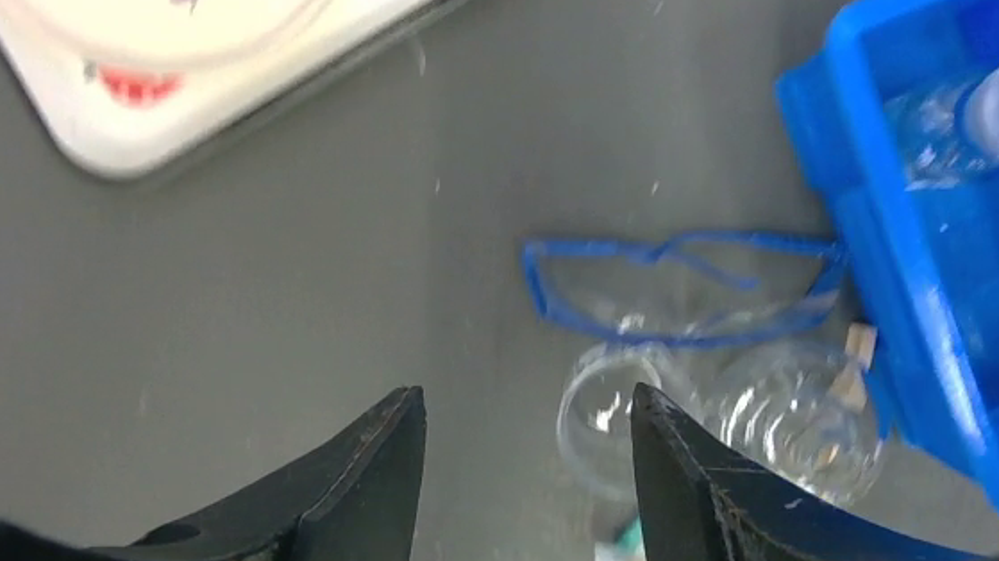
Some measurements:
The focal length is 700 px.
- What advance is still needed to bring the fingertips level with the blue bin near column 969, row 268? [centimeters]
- About 14.7 centimeters.
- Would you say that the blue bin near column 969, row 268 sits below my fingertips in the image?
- No.
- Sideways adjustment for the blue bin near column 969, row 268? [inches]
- 8.2 inches right, approximately.
